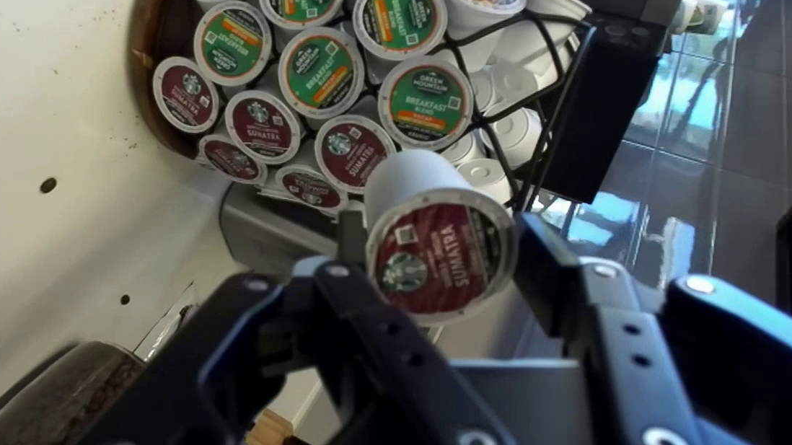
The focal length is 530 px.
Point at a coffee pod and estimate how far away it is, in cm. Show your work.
Location: (440, 248)
Opposite edges: (365, 188), (493, 293)
Apparent span = √((493 - 365)² + (293 - 188)²) = 166 px
Real span ≈ 5.3 cm
Depth = focal length · real span / apparent span = 530 · 5.3 / 166 = 16.9 cm
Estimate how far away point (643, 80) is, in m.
0.59
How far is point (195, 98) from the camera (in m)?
0.34
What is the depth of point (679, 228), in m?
0.86
